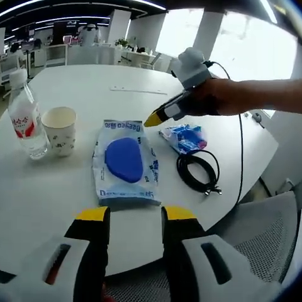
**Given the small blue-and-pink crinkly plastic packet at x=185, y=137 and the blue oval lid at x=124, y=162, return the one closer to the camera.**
Pretty sure it's the blue oval lid.

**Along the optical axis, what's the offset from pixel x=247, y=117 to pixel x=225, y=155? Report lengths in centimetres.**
Around -70 centimeters, I think.

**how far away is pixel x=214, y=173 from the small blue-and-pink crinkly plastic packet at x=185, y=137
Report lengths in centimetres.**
About 13 centimeters.

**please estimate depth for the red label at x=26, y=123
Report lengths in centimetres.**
About 14 centimeters.

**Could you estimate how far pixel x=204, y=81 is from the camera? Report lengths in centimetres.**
Its depth is about 22 centimeters.

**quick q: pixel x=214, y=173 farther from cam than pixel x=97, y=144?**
Yes.

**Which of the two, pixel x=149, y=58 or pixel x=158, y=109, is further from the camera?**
Pixel x=149, y=58 is the farther one.

